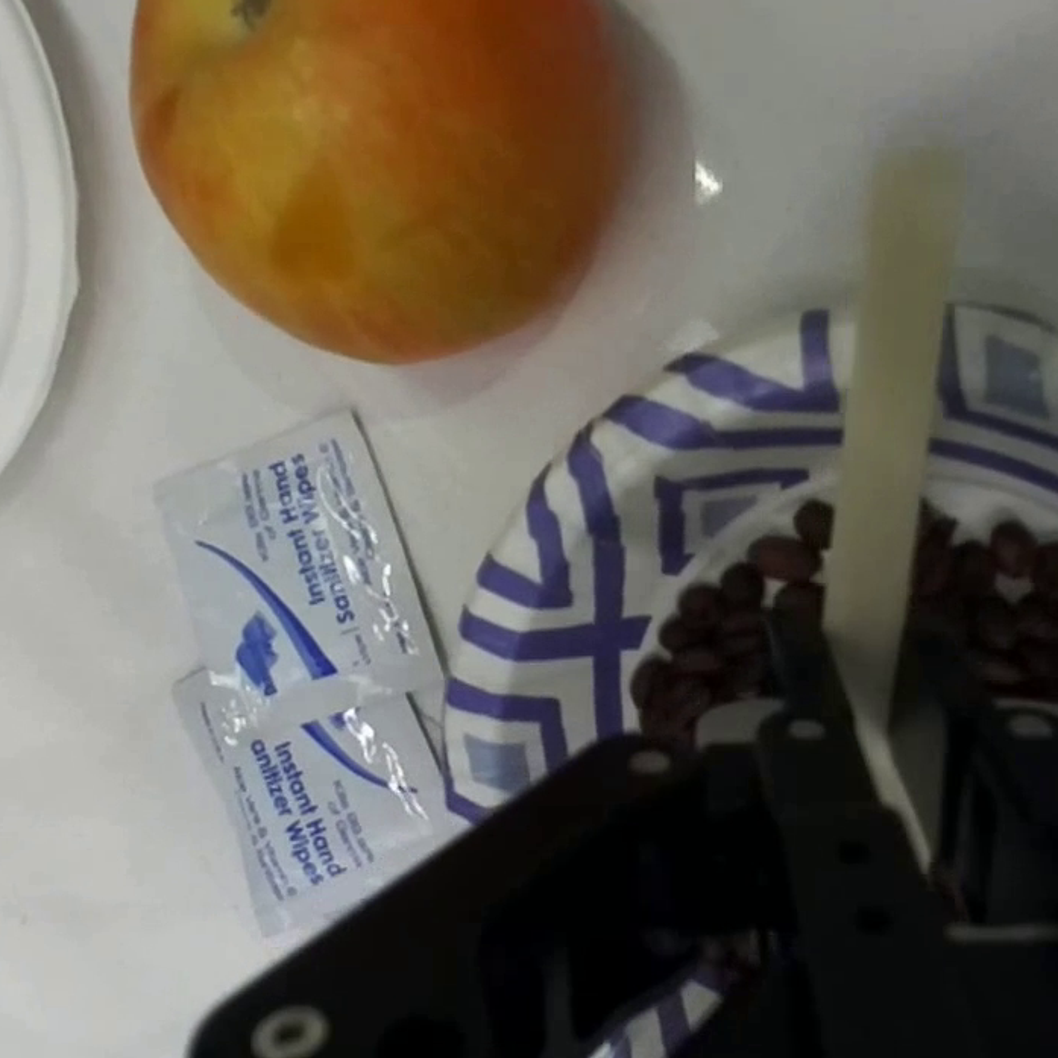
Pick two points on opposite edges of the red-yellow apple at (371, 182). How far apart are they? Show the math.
Physical size ≈ 6.8 cm
Edge pixels: (149, 182), (618, 182)
Apparent size = 618 - 149 = 469 px
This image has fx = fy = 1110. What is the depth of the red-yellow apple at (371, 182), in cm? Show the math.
Depth = focal length * physical size / apparent size = 1110 * 6.8 / 469 = 16.1 cm
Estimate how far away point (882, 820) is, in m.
0.103
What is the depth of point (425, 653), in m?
0.223
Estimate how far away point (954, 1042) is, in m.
0.074
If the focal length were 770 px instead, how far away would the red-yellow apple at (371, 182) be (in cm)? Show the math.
Depth = focal length * physical size / apparent size = 770 * 6.8 / 469 = 11.2 cm
